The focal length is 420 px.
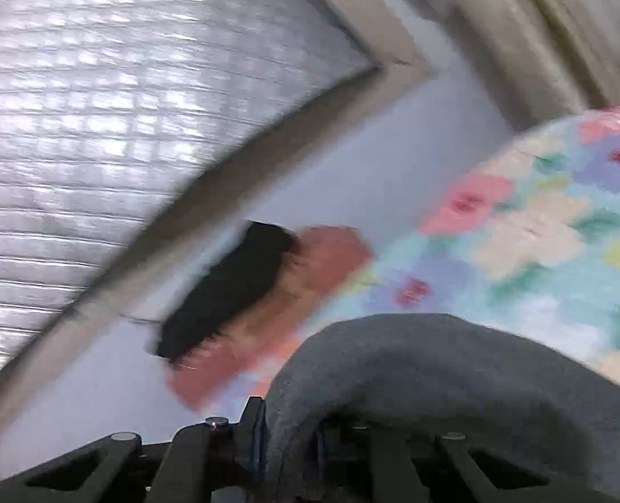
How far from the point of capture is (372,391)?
0.107m

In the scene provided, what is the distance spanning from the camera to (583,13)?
0.807m

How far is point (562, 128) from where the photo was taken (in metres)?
0.594

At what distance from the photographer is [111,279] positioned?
2.822 feet

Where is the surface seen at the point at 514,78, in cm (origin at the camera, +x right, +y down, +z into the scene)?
(49.3, -43.4, 89.0)

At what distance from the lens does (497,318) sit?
0.362 meters

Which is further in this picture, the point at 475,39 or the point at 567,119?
the point at 475,39

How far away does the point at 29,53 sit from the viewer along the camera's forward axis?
0.752 m

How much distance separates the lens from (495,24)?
2.679 ft

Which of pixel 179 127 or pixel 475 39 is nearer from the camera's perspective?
pixel 179 127

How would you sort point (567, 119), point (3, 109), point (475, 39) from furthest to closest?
point (475, 39) → point (3, 109) → point (567, 119)

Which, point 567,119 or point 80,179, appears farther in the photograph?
point 80,179

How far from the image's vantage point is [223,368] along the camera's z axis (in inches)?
25.89

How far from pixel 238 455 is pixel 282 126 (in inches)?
36.94

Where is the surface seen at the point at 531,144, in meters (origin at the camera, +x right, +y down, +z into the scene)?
(0.368, -0.188, 0.630)

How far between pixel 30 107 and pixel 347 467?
99.9cm

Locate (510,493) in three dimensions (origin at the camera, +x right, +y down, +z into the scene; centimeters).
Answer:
(3.6, 4.0, 5.9)

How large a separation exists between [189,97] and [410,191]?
0.586 m

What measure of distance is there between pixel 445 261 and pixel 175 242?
0.605m

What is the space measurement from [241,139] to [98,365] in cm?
59.1

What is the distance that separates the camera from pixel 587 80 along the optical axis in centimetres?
82.9

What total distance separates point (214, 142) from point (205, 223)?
19.6 centimetres

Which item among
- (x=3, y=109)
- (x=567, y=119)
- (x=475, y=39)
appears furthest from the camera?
(x=475, y=39)
